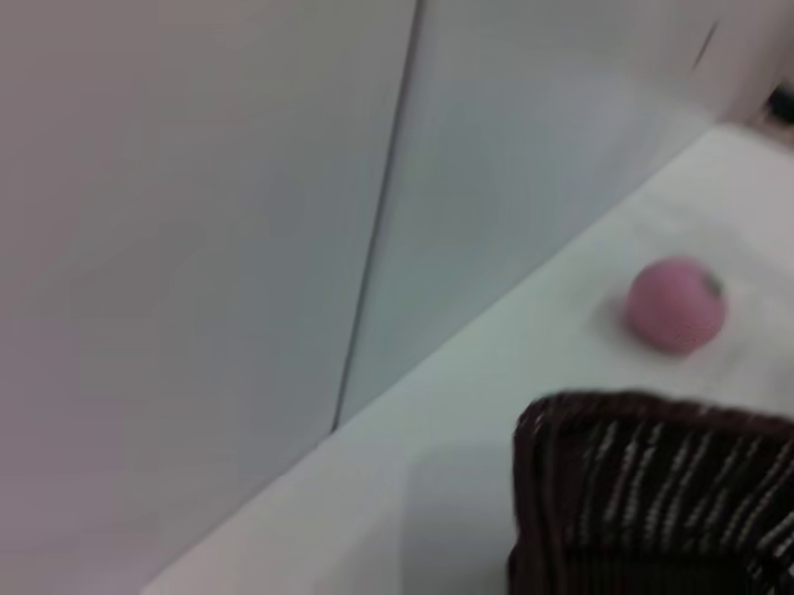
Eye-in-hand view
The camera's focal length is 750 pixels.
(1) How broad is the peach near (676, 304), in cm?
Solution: about 6.2 cm
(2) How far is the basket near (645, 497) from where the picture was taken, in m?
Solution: about 0.385 m
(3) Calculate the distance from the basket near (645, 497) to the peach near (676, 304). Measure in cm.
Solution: about 15.2 cm
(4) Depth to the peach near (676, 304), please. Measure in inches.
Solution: about 19.2 in
